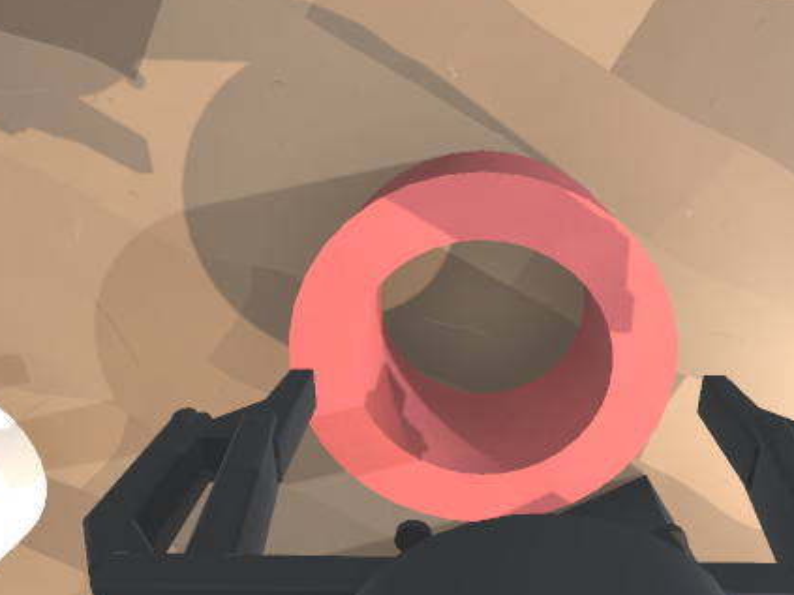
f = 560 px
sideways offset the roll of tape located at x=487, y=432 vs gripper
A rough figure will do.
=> 4 mm to the left
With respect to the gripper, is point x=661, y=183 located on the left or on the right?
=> right
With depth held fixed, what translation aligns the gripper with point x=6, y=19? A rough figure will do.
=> 161 mm to the left, then 92 mm up
